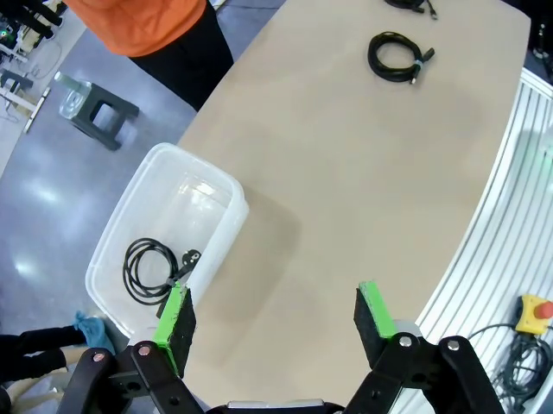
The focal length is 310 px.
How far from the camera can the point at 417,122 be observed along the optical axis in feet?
1.78

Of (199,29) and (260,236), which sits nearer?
(260,236)

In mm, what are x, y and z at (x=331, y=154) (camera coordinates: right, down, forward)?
(104, -108, 573)

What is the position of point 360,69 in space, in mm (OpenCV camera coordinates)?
(178, -300, 593)

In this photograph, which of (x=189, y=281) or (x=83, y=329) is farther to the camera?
(x=83, y=329)

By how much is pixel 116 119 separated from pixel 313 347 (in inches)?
76.74

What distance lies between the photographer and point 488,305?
56.2cm

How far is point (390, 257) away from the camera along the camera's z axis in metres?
0.51

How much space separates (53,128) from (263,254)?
2.59 metres

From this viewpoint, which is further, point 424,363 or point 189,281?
point 189,281

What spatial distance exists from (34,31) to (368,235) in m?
3.97

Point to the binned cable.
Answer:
(153,268)

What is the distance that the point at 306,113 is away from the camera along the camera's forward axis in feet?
1.98

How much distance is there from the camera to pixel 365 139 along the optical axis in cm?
56.2

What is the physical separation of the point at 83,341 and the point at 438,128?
1941 mm

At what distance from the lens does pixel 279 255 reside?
1.836ft

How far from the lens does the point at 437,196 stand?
0.51 m

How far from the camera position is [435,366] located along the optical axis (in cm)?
8.8
